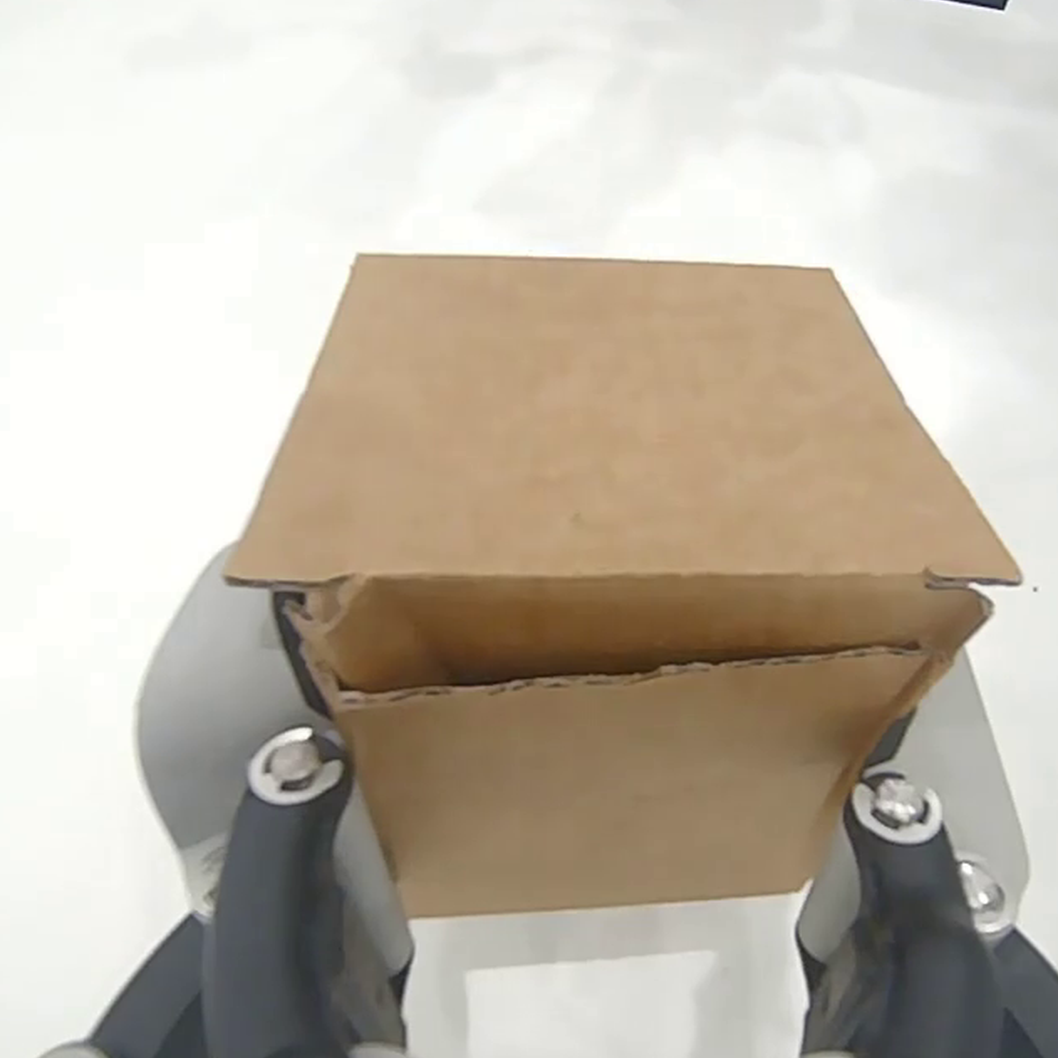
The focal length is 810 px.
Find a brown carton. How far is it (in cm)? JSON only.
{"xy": [631, 545], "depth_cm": 8.7}
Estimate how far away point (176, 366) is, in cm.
27.3
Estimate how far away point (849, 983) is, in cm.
8.2
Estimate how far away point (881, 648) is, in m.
0.09
